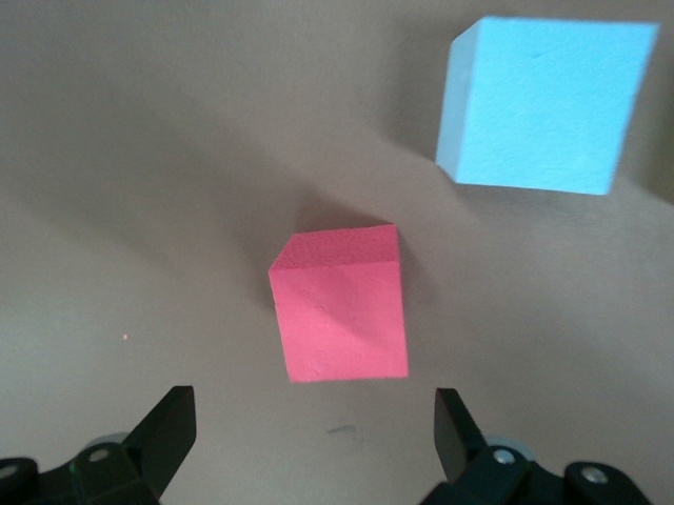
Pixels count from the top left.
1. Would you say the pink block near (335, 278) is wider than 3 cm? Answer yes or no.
Yes.
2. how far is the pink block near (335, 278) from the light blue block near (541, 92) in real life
10.9 cm.
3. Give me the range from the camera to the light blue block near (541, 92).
14.8 cm.
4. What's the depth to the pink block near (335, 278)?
18.4 cm.
